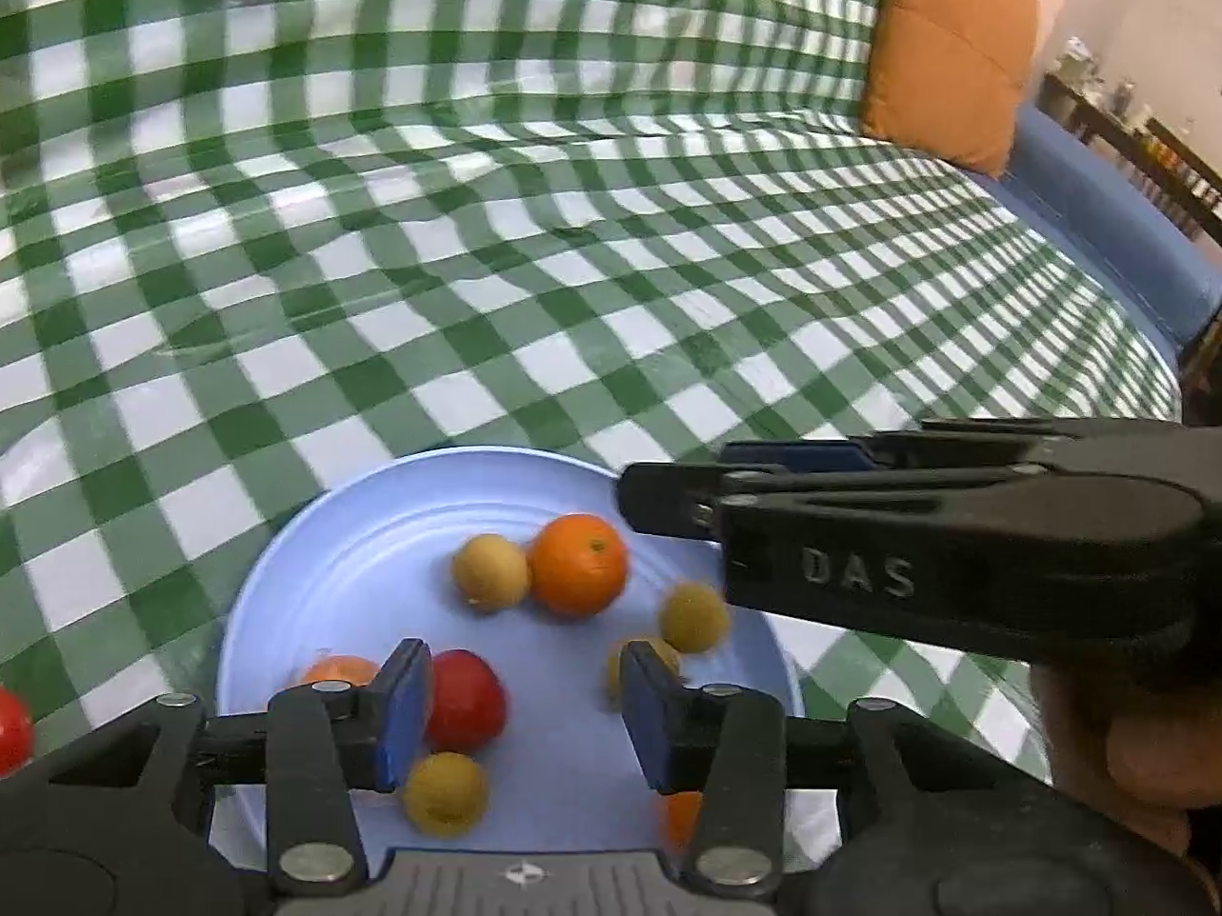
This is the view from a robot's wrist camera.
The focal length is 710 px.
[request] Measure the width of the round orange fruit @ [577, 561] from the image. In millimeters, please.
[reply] 35 millimeters
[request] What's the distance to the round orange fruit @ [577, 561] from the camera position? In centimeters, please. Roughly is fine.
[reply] 24 centimeters
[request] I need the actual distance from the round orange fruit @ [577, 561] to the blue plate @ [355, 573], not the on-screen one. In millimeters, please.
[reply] 78 millimeters
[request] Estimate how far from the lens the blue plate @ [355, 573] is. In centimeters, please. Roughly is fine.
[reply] 24 centimeters
